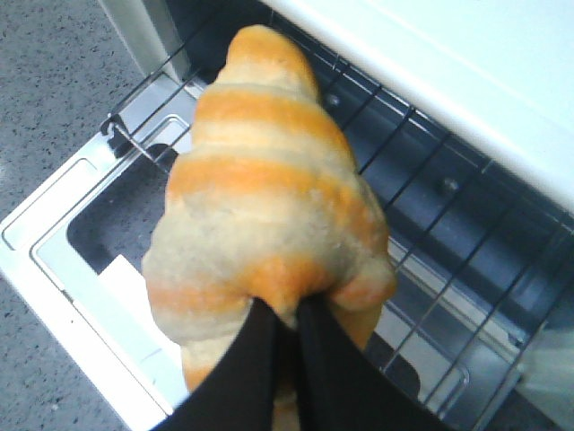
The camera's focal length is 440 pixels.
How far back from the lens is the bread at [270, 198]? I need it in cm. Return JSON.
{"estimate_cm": 10.7}

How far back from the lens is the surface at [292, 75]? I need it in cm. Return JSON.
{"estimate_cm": 13.9}

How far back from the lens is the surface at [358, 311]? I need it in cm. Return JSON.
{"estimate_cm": 12.1}

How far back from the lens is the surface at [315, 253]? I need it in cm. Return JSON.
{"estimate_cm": 10.7}

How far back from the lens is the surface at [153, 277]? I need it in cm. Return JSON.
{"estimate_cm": 11.2}

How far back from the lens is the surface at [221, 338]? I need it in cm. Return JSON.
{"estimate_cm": 11.0}

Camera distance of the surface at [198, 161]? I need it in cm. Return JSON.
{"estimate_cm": 11.7}

